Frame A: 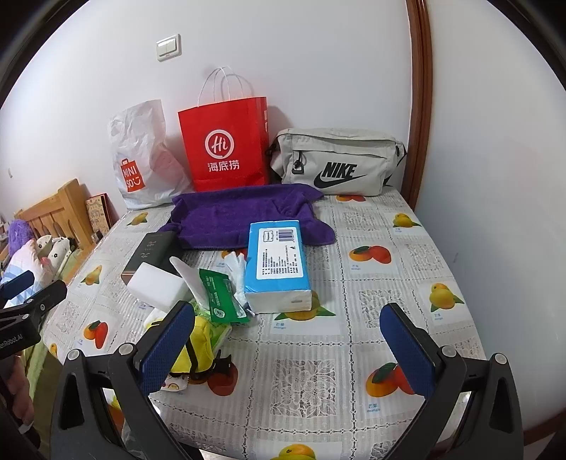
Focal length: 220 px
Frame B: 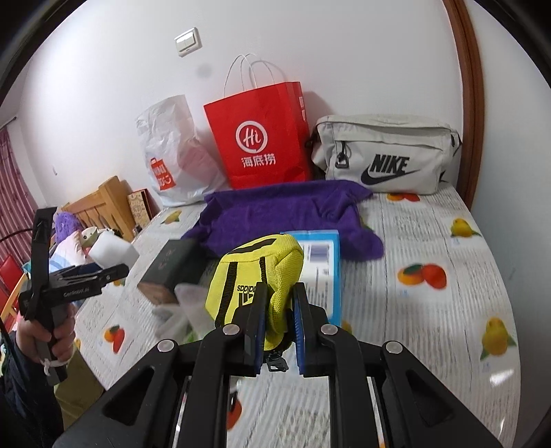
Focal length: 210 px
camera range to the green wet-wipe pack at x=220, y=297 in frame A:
303 mm
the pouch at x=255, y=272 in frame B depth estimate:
136 mm
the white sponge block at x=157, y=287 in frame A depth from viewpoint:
258 mm
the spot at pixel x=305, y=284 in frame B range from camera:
240 mm
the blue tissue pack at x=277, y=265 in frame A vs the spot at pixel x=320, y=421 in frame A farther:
the blue tissue pack at x=277, y=265 in frame A
